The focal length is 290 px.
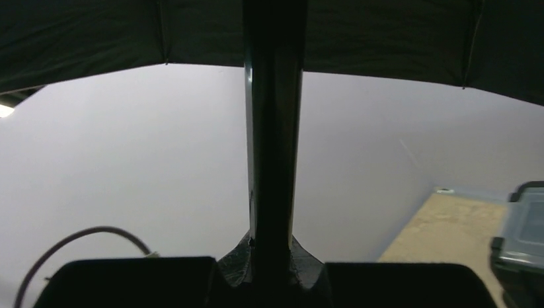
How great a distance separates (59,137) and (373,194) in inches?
32.60

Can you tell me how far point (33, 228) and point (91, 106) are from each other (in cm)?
30.1

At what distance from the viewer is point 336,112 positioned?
818mm

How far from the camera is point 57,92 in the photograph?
2.119 ft

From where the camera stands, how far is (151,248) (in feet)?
2.295

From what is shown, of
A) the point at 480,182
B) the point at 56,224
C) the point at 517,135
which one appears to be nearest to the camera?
the point at 517,135

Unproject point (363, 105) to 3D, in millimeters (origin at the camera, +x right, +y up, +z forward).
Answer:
(270, 142, 840)

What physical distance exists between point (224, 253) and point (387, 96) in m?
0.604

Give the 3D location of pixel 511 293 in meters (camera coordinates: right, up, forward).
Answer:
(0.339, -0.198, 0.397)

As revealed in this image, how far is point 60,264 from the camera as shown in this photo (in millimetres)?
652

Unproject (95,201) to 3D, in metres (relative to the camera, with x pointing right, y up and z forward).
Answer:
(-0.413, -0.111, 0.667)

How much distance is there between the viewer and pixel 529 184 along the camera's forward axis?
0.452 m

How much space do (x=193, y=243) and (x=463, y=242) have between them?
0.671m

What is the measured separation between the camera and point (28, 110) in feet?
2.078

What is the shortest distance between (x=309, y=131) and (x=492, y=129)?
414 mm

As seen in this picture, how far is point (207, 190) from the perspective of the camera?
73.0cm

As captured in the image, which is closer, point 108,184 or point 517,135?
point 517,135

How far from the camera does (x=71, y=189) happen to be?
0.655 metres

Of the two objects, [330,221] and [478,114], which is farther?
[330,221]

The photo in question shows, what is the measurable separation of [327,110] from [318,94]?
5.1cm

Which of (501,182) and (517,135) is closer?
(517,135)

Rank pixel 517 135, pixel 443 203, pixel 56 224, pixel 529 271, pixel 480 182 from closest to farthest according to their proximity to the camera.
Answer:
pixel 529 271, pixel 517 135, pixel 56 224, pixel 480 182, pixel 443 203

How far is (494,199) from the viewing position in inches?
28.57
